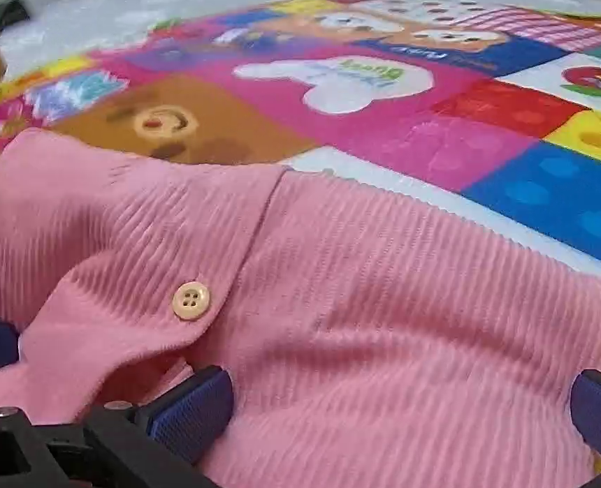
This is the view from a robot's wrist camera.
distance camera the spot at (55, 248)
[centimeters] 17.1
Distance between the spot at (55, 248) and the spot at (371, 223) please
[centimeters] 11.0
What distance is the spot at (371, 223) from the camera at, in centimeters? 15.9
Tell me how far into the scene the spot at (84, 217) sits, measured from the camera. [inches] 6.7
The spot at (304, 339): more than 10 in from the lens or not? no
